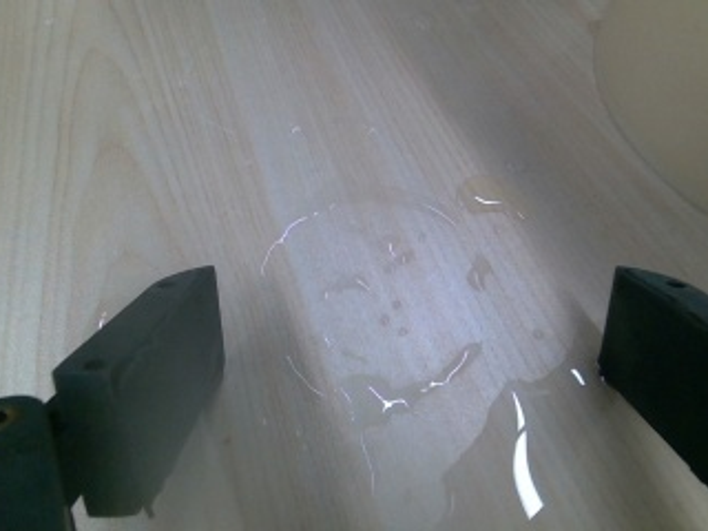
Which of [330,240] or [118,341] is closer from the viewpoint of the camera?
[118,341]

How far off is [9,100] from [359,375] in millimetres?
134

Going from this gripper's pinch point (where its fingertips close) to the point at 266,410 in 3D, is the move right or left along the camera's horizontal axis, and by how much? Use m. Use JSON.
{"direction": "left", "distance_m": 0.030}

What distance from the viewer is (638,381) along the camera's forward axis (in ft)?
0.261

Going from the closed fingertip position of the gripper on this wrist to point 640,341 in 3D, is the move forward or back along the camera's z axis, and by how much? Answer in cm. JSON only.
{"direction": "back", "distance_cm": 3.3}

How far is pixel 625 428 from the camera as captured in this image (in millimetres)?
94

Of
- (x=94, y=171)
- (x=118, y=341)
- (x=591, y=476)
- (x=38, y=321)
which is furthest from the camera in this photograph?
(x=94, y=171)

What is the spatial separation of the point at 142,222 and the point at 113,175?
0.74 inches

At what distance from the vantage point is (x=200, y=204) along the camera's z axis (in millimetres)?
124

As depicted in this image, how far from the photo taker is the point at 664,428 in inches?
2.92

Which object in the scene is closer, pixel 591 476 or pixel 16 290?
pixel 591 476

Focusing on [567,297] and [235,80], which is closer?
[567,297]

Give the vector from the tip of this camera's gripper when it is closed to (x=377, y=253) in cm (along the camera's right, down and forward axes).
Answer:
(-0.7, -0.9, 0.4)

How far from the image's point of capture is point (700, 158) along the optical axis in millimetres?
116

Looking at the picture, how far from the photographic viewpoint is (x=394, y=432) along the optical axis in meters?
0.096

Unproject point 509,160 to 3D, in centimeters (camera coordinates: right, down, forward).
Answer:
(4.2, -2.8, 12.8)

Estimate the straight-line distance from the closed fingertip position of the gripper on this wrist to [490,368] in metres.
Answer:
0.025

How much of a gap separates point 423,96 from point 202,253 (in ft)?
0.254

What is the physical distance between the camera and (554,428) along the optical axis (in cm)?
9.5

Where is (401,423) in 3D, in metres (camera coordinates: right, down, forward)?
(0.010, 0.032, 0.097)

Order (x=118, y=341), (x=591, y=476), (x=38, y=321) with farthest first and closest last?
(x=38, y=321) > (x=591, y=476) > (x=118, y=341)

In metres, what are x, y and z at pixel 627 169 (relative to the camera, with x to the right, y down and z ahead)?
(0.073, -0.026, 0.125)

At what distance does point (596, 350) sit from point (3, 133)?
166 mm

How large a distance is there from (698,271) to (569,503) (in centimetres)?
6.3

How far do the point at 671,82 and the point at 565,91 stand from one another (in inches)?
1.09

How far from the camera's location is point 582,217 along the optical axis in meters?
0.118

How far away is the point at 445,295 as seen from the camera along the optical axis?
110mm
